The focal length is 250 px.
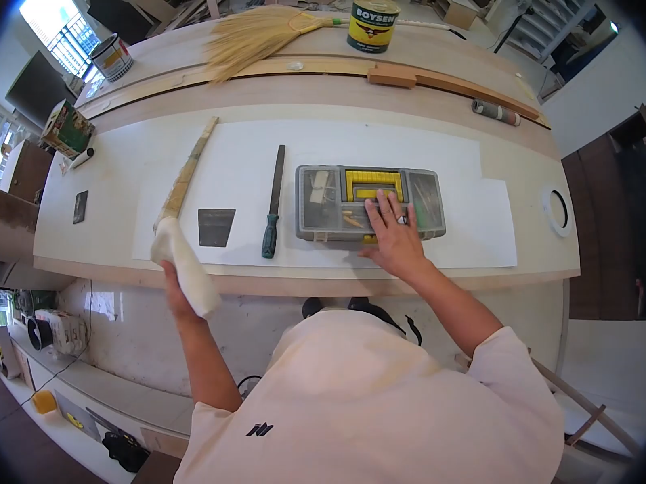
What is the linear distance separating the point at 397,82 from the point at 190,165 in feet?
2.258

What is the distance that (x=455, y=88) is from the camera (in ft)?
2.195

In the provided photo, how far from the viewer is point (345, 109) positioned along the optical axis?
656mm

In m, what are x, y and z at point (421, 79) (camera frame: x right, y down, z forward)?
(0.332, -0.548, 0.660)

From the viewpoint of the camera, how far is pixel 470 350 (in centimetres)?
33.3

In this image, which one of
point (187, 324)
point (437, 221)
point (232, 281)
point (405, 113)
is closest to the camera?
point (187, 324)

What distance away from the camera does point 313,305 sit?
1.334 meters

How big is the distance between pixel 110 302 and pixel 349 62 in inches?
78.42

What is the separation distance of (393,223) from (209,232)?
0.436 m

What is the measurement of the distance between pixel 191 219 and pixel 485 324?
69.5 centimetres

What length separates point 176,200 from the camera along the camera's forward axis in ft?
1.894

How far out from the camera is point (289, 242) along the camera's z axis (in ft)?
1.940

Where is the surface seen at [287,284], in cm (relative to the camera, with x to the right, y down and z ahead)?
(-8.5, 10.4, 59.2)

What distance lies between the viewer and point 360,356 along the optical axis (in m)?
0.299

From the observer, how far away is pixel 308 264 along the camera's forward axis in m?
0.583

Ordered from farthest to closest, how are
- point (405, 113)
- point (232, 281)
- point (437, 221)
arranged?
1. point (405, 113)
2. point (232, 281)
3. point (437, 221)

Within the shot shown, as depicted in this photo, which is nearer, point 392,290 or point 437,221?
point 437,221

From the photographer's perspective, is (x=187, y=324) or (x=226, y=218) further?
(x=226, y=218)

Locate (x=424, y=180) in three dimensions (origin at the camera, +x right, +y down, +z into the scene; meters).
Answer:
(0.224, -0.137, 0.507)

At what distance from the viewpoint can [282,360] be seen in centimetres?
33.4

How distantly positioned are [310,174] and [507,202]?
25.62 inches

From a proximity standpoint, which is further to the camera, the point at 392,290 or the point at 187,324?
the point at 392,290

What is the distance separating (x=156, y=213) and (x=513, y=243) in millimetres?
1060
